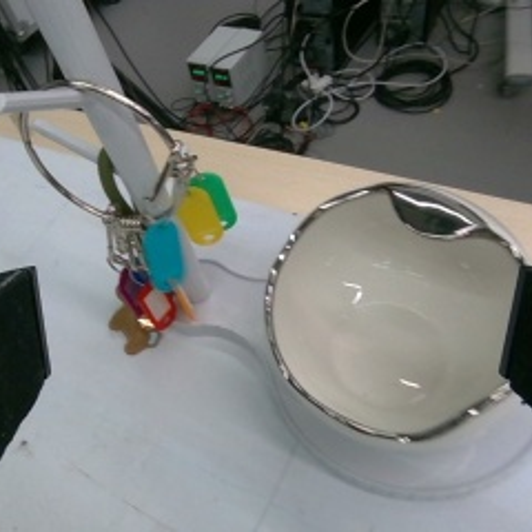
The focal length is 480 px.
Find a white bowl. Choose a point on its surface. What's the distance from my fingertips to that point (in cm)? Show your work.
Where the fingertips would meet: pixel (259, 293), depth ≈ 11.2 cm
White bowl: pixel (395, 271), depth ≈ 28.2 cm
Ahead = object depth − fingertip depth = 28.2 − 11.2 = 17.0 cm
Right of the fingertips ≈ 9.3 cm
Down from the fingertips ≈ -0.3 cm
Total distance = √(ahead² + right² + down²) = √(17.0² + 9.3² + (-0.3)²) = 19.4 cm
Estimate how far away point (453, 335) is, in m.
0.264
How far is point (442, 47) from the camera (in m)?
1.510
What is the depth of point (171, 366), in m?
0.335
